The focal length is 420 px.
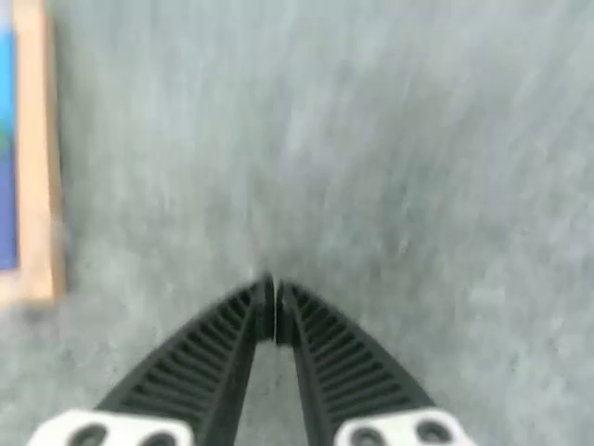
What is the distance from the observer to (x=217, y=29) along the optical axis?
0.566ft

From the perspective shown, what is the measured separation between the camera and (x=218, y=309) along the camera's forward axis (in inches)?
4.35

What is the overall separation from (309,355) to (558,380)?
10.8cm

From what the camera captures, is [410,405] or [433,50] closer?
[410,405]

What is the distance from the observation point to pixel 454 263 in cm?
15.7

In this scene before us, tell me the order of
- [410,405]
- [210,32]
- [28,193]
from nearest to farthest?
[410,405] < [28,193] < [210,32]

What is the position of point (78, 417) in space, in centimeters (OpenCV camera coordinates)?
(-4.0, 3.4, 7.3)

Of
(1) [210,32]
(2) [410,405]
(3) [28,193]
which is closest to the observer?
(2) [410,405]

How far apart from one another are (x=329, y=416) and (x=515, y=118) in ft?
0.483

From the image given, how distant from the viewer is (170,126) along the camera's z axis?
160 mm

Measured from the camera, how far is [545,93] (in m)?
0.176

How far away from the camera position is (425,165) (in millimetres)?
165

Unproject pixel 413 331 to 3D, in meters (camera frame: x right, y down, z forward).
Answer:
(0.039, 0.039, 0.150)

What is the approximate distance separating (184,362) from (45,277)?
80mm

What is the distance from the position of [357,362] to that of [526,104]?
13.9 centimetres

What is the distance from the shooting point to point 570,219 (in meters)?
0.165

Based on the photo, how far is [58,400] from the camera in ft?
0.444

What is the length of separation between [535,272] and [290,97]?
11.5cm

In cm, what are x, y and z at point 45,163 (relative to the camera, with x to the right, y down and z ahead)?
(-9.2, -2.1, 14.9)

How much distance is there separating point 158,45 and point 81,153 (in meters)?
0.053

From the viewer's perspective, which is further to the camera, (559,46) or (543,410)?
(559,46)

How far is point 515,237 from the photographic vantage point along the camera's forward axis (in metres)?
0.161

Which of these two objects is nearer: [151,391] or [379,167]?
[151,391]
